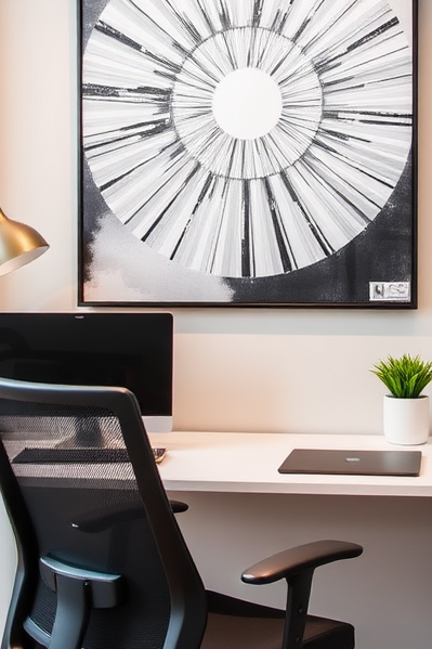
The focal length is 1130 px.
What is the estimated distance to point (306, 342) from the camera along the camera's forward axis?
3.00 m

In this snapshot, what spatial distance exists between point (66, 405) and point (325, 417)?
4.11ft

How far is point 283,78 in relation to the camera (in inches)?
117

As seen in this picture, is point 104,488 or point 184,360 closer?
point 104,488

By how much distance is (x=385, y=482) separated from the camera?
7.89 ft

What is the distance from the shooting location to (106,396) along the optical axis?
1.82m

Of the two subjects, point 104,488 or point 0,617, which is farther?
point 0,617

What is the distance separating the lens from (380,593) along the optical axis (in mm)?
2995

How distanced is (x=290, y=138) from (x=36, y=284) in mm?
813

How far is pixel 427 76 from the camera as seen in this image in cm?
292

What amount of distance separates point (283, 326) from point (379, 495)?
2.21 feet

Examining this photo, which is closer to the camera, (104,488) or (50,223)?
(104,488)

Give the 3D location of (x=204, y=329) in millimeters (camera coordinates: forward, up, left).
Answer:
(3062, -14, 31)

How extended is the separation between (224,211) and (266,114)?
28 cm

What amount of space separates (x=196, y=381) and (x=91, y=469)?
1165 millimetres

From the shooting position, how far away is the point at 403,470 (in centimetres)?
248

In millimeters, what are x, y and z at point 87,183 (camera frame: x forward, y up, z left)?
(3083, 384, 349)

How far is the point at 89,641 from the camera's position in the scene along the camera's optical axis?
2.00 m

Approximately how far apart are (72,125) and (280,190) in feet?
2.02

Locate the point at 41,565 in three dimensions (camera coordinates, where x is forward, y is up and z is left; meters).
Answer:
(2.09, -0.44, 0.32)

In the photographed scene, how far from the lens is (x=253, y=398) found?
120 inches
